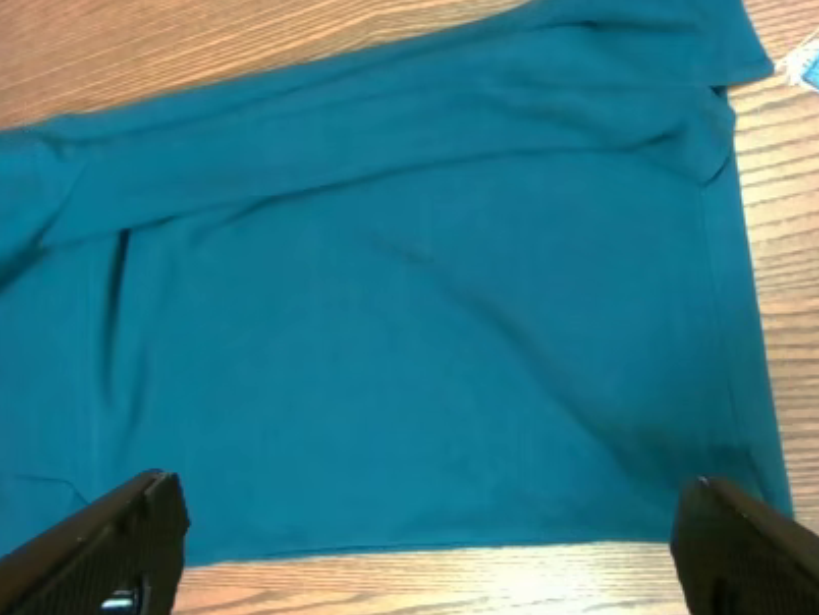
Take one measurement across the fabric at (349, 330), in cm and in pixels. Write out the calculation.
Actual span ≈ 33.8 cm
Opposite edges: (280, 70), (407, 548)
Span in the image = √((407 - 280)² + (548 - 70)²) = 495 px
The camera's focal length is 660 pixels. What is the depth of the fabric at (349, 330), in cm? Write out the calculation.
Distance = focal length · actual span / span in the image = 660 · 33.8 / 495 = 45.1 cm
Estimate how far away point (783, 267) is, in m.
0.363
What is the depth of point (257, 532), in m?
0.468
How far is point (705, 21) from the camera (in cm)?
36.3
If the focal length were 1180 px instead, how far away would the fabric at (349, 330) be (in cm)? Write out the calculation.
Distance = focal length · actual span / span in the image = 1180 · 33.8 / 495 = 80.6 cm
